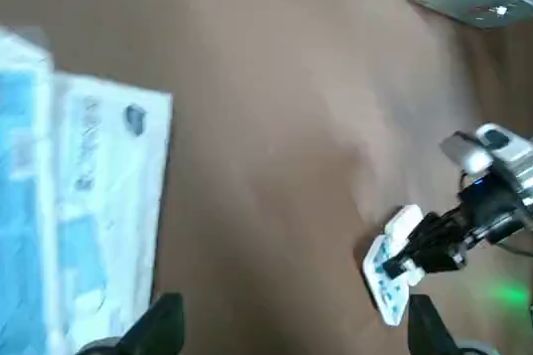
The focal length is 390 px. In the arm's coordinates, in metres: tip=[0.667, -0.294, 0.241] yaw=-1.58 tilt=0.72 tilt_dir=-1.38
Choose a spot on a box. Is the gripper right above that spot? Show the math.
Box: at (394, 296)
Spot straight below the gripper: (141, 234)
Error right in the picture: about 0.334 m
Error up in the picture: about -0.121 m
Picture right, in the arm's axes = (cos(yaw), sin(yaw)) = (cos(-1.58), sin(-1.58)) = (-0.009, -1.000)
Picture up, in the arm's axes = (-sin(yaw), cos(yaw)) = (1.000, -0.009)
Move = error right * picture right + error up * picture up = 0.334 * (-0.009, -1.000) + (-0.121) * (1.000, -0.009) = (-0.124, -0.333) m
Goal = tip + move = (0.667, -0.294) + (-0.124, -0.333) = (0.543, -0.627) m
Length of the move = sqrt((-0.124)^2 + (-0.333)^2) = 0.355 m
Lined up (within 0.02 m)? 0.355 >= 0.02, so no
